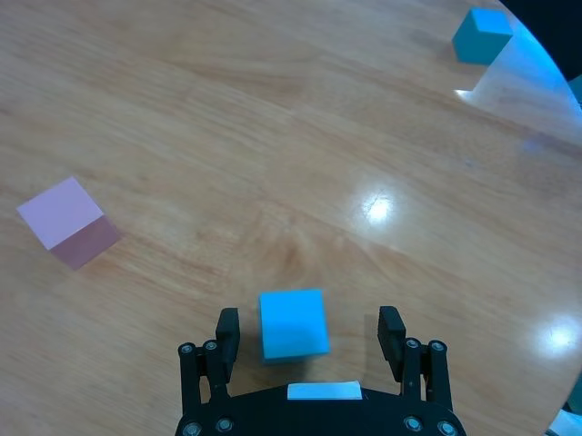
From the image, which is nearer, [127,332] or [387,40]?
[127,332]

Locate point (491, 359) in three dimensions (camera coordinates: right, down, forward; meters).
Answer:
(0.116, 0.078, 0.200)

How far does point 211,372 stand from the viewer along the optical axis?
13.0 cm

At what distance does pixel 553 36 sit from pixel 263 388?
1168 millimetres

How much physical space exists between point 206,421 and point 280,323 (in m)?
0.070

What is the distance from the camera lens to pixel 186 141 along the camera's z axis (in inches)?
9.45

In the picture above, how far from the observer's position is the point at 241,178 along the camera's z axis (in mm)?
232

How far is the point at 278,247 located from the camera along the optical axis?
21.4cm

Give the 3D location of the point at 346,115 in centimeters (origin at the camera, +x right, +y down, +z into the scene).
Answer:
(4.4, -7.9, 26.7)

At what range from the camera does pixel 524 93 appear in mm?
304

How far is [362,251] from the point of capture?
220mm

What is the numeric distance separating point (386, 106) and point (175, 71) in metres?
0.164

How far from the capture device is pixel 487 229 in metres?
0.238

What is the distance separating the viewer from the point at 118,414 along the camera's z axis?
0.167 metres

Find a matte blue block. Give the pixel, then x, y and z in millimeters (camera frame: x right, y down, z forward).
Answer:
(293,323), at (3, 47, 164)

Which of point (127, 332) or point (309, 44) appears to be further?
point (309, 44)

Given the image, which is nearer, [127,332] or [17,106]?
[127,332]

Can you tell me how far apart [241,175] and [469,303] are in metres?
0.162
